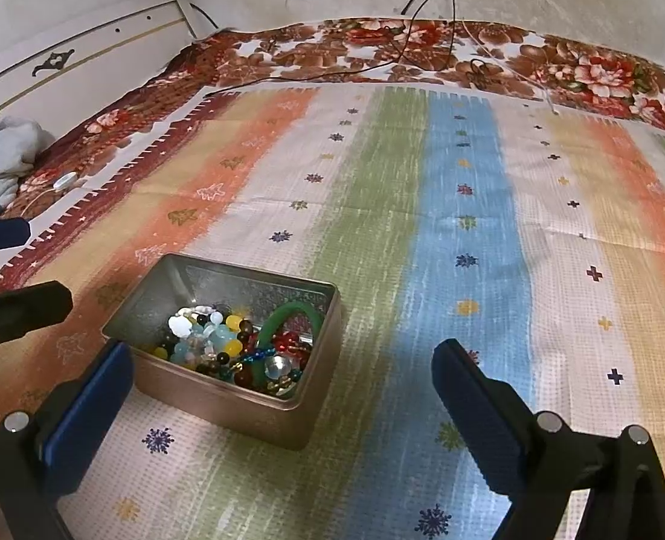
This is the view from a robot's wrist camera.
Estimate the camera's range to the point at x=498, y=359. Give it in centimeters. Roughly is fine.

25

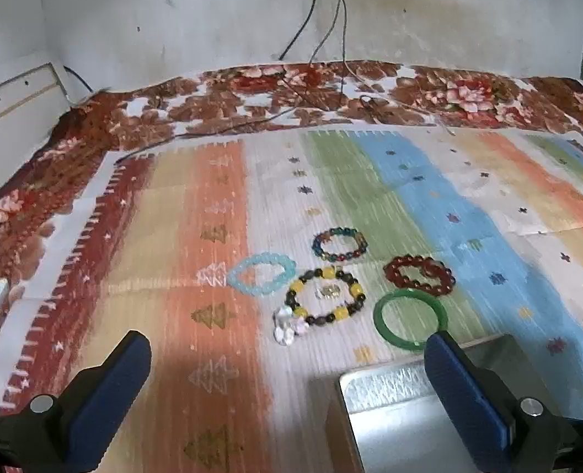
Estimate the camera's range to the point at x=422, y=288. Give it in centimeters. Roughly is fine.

34

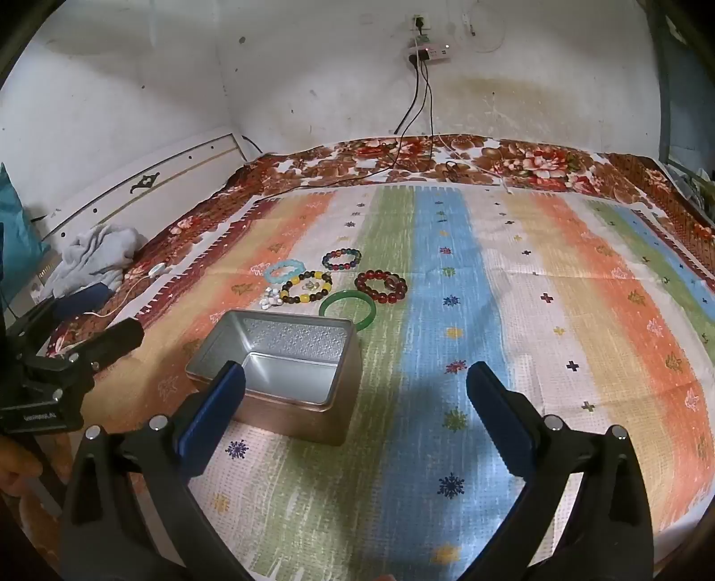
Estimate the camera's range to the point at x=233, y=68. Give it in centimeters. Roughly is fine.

95

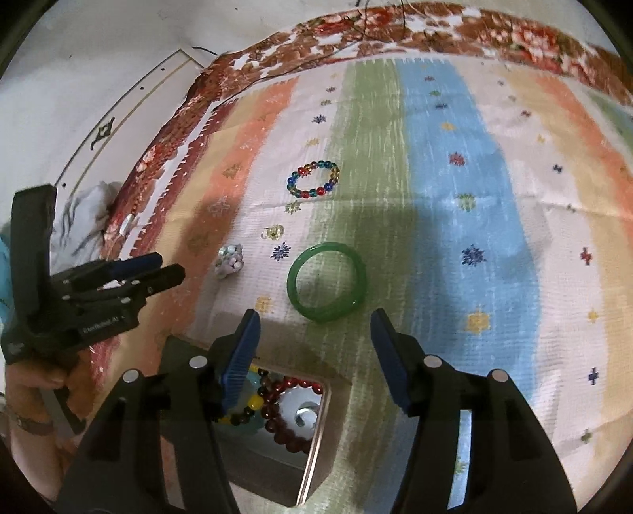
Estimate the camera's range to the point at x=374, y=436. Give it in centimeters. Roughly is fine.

14

